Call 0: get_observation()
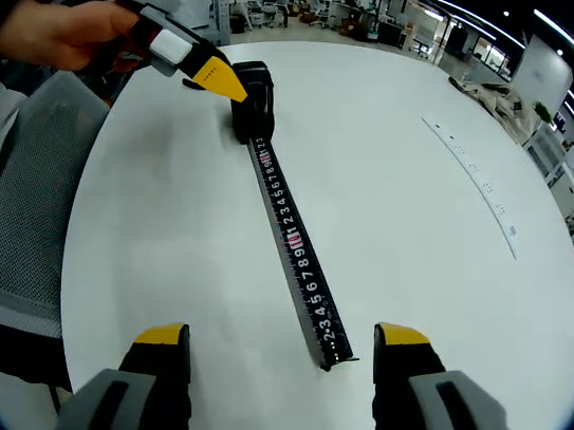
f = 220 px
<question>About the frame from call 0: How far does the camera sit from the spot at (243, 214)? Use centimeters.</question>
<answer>20.2 centimeters.</answer>
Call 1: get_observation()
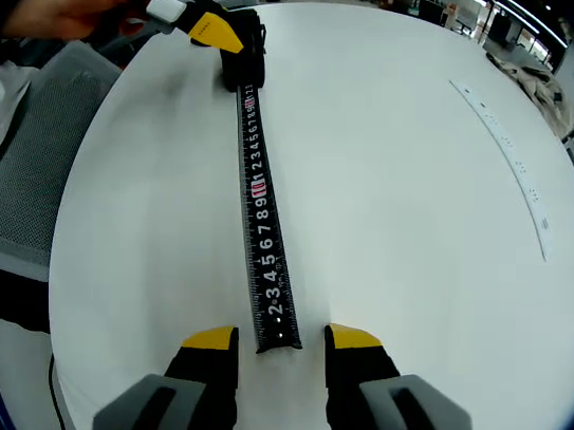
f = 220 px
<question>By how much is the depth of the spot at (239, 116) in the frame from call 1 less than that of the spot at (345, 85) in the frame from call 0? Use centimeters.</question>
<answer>17.4 centimeters.</answer>
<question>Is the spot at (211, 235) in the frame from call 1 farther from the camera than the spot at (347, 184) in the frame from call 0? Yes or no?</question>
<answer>No.</answer>
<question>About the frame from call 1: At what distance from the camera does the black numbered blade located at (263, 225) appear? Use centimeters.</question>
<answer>13.9 centimeters.</answer>
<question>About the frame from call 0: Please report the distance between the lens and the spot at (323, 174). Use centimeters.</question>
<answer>23.4 centimeters.</answer>
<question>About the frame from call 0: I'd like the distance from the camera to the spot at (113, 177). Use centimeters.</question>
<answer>21.8 centimeters.</answer>
